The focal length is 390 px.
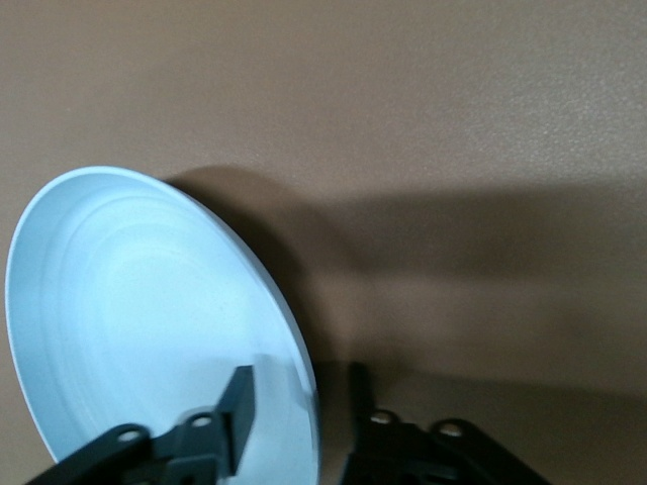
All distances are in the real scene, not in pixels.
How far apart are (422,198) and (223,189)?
0.090 m

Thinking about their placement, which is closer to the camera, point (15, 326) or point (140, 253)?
point (140, 253)

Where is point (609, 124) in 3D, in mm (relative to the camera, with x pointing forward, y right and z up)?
(110, 81, 34)

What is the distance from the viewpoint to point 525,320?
0.128m

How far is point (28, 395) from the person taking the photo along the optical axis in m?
0.228

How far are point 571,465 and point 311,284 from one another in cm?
10.9

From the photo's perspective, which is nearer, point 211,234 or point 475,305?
point 475,305

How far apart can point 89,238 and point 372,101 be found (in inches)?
6.44

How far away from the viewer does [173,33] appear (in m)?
0.179

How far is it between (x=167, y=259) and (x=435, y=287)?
128 mm

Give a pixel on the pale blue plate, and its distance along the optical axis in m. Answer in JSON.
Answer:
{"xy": [152, 313], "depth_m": 0.204}

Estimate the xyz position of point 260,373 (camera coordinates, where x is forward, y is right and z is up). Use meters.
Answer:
(0.177, -0.030, -0.059)

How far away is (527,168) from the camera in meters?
0.121

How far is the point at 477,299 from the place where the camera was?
13.4 cm

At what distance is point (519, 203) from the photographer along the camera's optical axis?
12.4 centimetres

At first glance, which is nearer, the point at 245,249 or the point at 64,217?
the point at 245,249

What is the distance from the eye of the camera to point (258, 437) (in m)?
0.180

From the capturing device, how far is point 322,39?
5.75 inches
